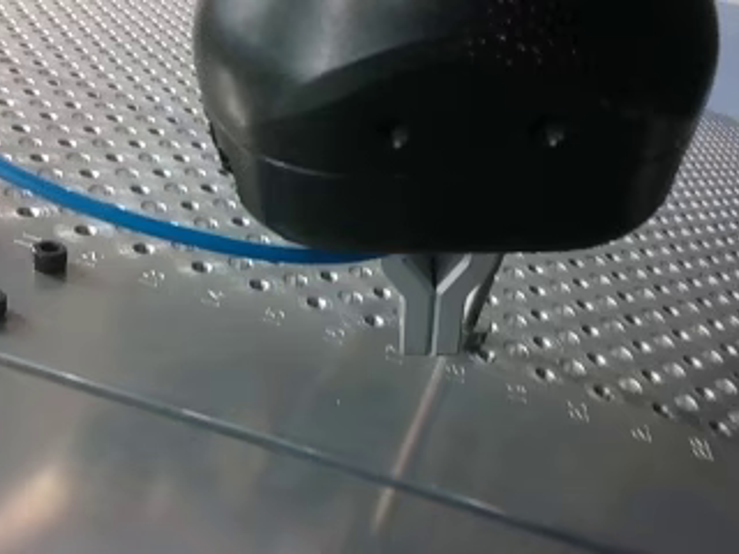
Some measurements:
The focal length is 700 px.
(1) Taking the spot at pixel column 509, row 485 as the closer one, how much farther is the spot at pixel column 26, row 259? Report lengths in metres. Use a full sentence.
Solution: Taking the spot at pixel column 509, row 485 as the reference, the spot at pixel column 26, row 259 is farther away by 0.03 m.
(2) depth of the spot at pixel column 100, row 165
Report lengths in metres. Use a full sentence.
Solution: The spot at pixel column 100, row 165 has a depth from the camera of 0.28 m.
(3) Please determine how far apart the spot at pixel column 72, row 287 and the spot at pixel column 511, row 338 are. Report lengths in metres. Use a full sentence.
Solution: In the real scene, the spot at pixel column 72, row 287 and the spot at pixel column 511, row 338 are separated by 0.14 m, point to point.
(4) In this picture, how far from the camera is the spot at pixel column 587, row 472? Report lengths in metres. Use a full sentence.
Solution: In camera coordinates, the spot at pixel column 587, row 472 has a depth of 0.20 m.
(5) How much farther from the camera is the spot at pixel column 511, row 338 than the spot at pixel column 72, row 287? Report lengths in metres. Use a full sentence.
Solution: The spot at pixel column 511, row 338 is more remote from the camera than the spot at pixel column 72, row 287 by 0.04 m.
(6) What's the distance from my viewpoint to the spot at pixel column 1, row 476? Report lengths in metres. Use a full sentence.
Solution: In camera coordinates, the spot at pixel column 1, row 476 has a depth of 0.14 m.
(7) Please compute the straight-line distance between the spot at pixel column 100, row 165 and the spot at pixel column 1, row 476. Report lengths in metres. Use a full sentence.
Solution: The direct distance between the spot at pixel column 100, row 165 and the spot at pixel column 1, row 476 works out to 0.16 m.
